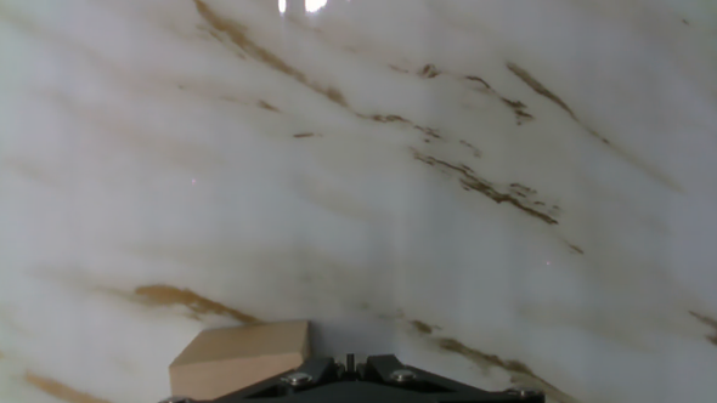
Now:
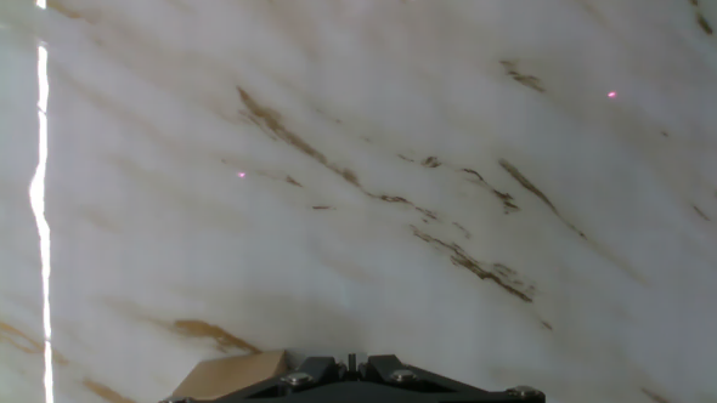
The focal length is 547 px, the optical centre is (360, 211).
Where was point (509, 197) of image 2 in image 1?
[521, 105]
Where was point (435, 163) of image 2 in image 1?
[433, 72]
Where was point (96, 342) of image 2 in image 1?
[39, 325]
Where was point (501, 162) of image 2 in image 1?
[509, 65]
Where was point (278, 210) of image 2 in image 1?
[254, 142]
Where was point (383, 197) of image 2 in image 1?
[376, 117]
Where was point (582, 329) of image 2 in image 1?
[616, 251]
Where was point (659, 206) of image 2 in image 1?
[685, 103]
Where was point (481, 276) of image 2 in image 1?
[497, 199]
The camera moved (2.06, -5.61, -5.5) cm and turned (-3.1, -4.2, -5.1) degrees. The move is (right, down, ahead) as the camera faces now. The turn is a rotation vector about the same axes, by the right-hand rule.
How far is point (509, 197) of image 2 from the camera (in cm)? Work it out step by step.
Same point in image 1: (521, 105)
Lens distortion: small
With the camera's turn undone = (521, 105) rotated by (3.1, 4.2, 5.1) degrees = (578, 88)
Parallax in y = 88 - 197 = -109 px
Pixels from centre = 88 - 211 = -123 px
Depth = (focal length * move down - pixels from centre * move ahead) / parallax = (547 * (-5.61) - (-123) * (-5.5)) / (-109) = (-3068.67 - 676.5) / (-109) = -3745.17 / (-109) = 34.4 cm
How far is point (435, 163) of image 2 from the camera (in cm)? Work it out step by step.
Same point in image 1: (433, 72)
Lens distortion: small
With the camera's turn undone = (433, 72) rotated by (3.1, 4.2, 5.1) degrees = (490, 47)
Parallax in y = 47 - 163 = -116 px
Pixels from centre = 47 - 211 = -164 px
Depth = (focal length * move down - pixels from centre * move ahead) / parallax = (547 * (-5.61) - (-164) * (-5.5)) / (-116) = (-3068.67 - 902) / (-116) = -3970.67 / (-116) = 34.2 cm
